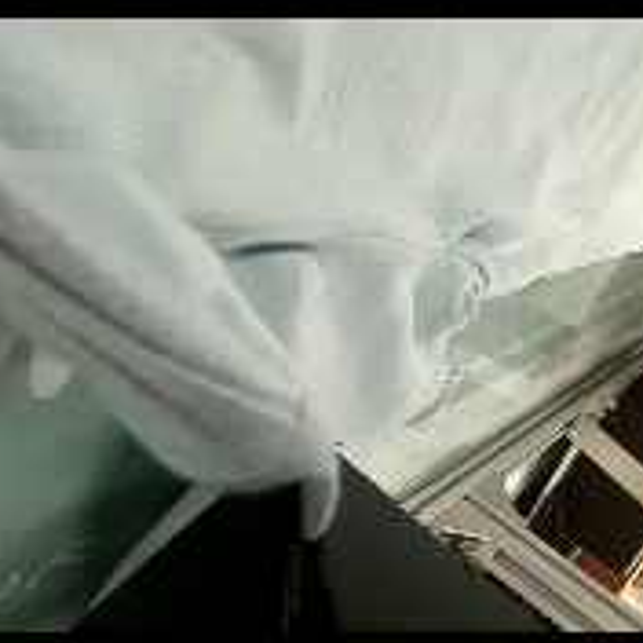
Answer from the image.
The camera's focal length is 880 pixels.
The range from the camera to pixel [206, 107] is 0.16 meters.
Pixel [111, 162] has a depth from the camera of 0.14 meters.
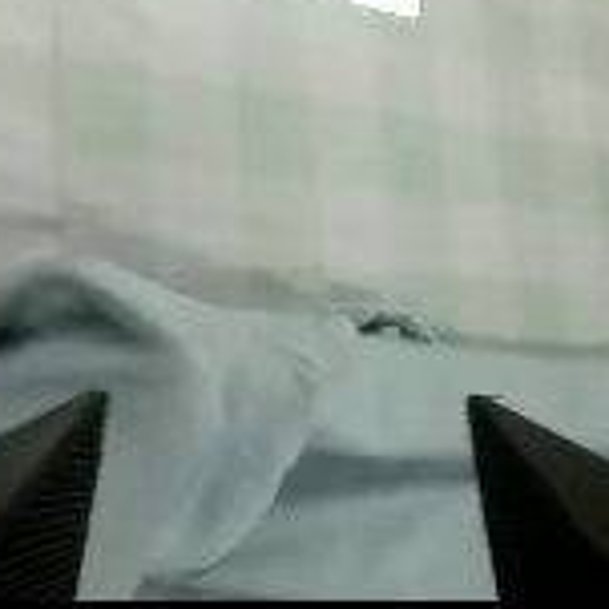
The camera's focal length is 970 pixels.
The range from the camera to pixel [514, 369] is 0.47 meters.
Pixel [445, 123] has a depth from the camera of 0.47 meters.
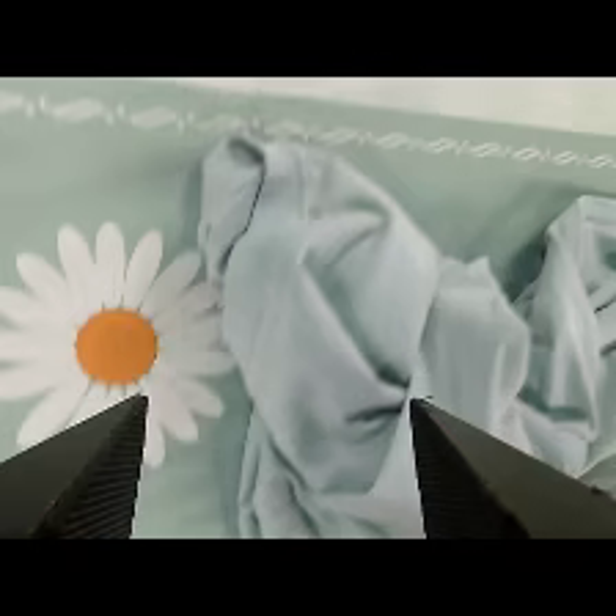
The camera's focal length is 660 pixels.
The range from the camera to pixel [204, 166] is 0.33 meters.
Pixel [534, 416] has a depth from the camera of 0.43 meters.
